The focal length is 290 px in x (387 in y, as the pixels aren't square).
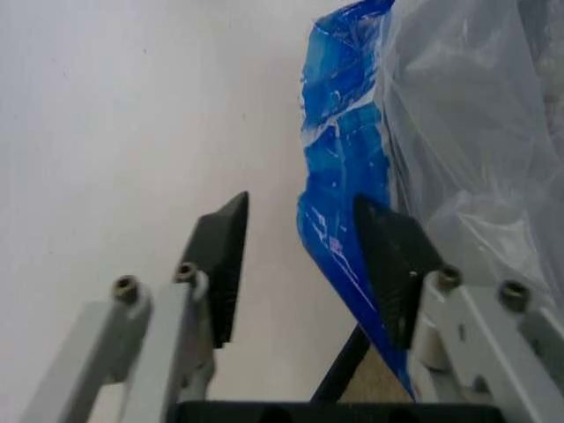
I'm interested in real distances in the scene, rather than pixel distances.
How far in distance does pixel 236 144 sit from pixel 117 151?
0.158 meters

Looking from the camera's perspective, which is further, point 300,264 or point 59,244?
point 300,264

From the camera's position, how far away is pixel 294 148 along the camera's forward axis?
1.555ft

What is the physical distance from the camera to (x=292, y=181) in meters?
0.478

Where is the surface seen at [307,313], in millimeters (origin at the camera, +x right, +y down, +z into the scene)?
(50, 136, 519)

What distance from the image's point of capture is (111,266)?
1.195ft

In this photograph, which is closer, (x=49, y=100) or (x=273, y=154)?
(x=49, y=100)

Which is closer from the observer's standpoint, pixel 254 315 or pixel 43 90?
pixel 43 90

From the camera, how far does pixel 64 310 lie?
34.5 centimetres

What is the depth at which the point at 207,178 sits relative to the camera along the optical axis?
0.412 m

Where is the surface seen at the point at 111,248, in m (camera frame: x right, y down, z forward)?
(-0.215, 0.034, 0.362)

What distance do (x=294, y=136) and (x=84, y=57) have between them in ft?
0.963

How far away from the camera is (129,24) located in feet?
1.144

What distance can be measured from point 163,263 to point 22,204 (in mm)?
161

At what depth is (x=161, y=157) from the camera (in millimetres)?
380

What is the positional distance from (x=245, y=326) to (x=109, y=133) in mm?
285

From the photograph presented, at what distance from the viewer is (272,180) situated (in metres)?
0.461

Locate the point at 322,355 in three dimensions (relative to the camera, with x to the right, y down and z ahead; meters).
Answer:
(0.083, 0.204, 0.547)

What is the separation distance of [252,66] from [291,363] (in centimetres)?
38.4

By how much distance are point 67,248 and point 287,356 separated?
356 millimetres

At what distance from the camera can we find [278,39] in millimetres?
443
